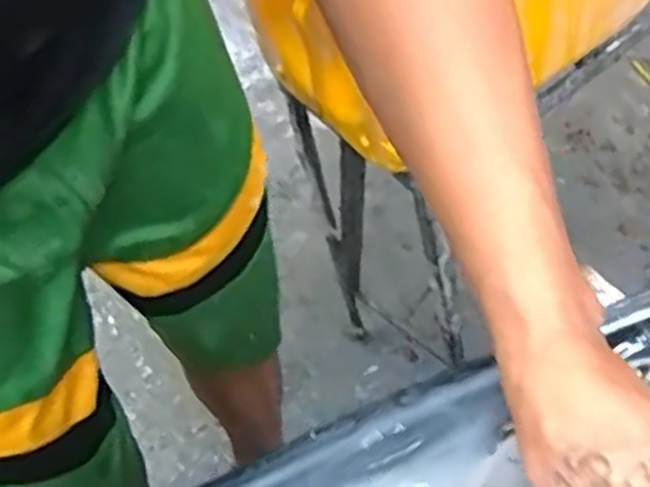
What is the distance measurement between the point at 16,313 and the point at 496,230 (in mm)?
372

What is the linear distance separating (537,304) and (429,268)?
1151 mm

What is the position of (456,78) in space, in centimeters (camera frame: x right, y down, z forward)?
(5.3, -6.4, 31.4)

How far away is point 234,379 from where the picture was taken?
3.010 feet

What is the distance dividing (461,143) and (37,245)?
0.31 m

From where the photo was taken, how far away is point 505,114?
0.32m

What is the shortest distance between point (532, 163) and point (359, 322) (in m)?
1.03

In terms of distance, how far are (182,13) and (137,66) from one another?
5.2cm

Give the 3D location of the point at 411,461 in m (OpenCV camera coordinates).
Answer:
(0.046, 0.117, 0.402)

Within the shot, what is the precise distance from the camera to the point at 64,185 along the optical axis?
52.9 cm

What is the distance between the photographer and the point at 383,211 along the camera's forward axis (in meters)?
1.52

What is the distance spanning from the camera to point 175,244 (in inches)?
27.21

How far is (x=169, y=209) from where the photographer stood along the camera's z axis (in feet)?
2.06

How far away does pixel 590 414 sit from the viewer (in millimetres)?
285

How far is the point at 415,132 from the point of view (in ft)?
1.08

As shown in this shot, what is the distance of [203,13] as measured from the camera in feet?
1.93

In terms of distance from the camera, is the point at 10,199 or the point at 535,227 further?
the point at 10,199

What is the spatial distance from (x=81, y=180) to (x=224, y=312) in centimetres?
25.6

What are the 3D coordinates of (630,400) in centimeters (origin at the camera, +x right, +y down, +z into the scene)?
(12.2, 6.2, 28.8)
